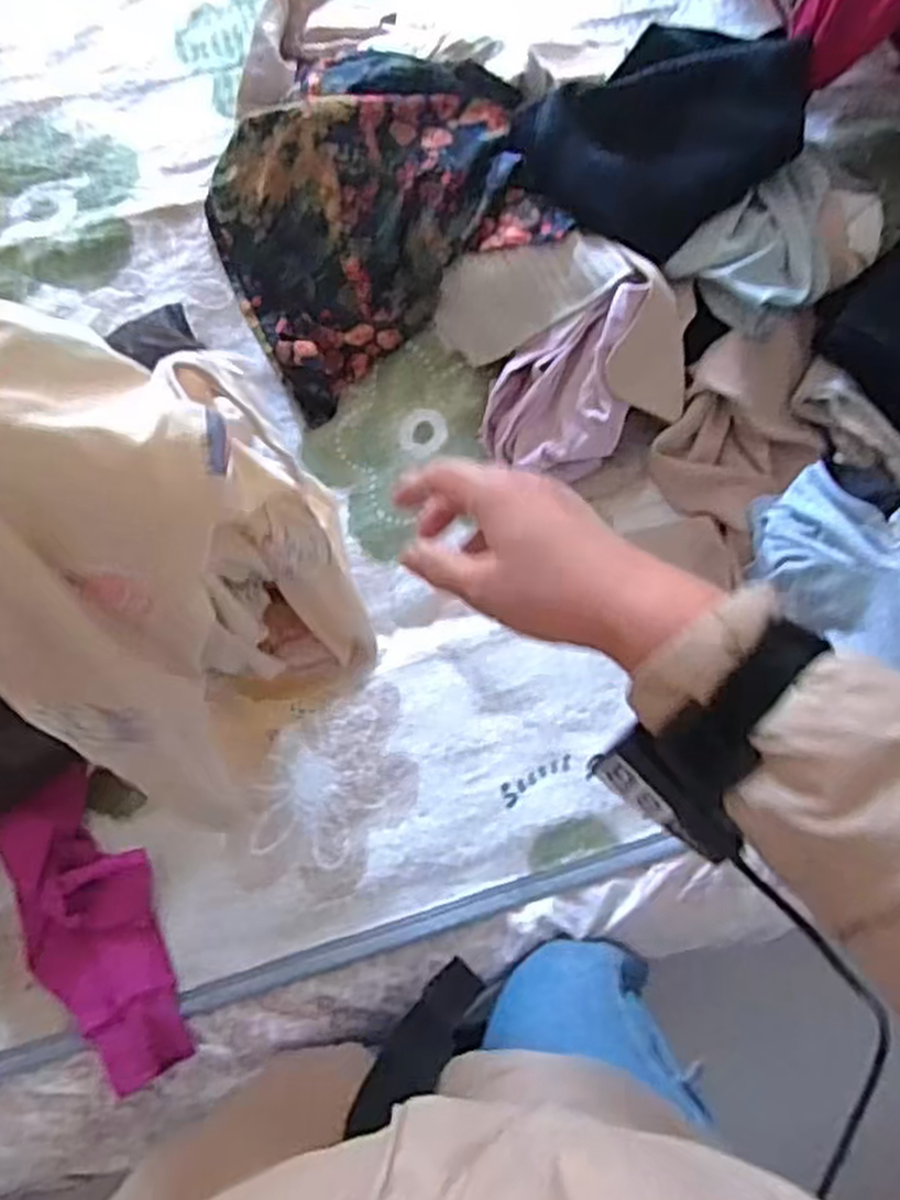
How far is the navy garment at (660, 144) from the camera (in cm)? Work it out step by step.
Endpoints: (576, 226), (804, 39)
Real size ≈ 32.1 cm
Apparent size = √((804 - 576)² + (226 - 39)²) = 295 px
Focal length ≈ 850 px
Depth = focal length · real size / apparent size = 850 · 32.1 / 295 = 92.5 cm
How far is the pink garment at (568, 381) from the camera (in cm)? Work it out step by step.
Endpoints: (618, 281), (570, 482)
Real size ≈ 22.8 cm
Apparent size = √((618 - 570)² + (482 - 281)²) = 207 px
Depth = focal length · real size / apparent size = 850 · 22.8 / 207 = 93.6 cm
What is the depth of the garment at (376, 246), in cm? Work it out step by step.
Endpoints: (240, 309), (519, 91)
Real size ≈ 39.8 cm
Apparent size = √((519 - 240)² + (309 - 91)²) = 354 px
Depth = focal length · real size / apparent size = 850 · 39.8 / 354 = 95.6 cm
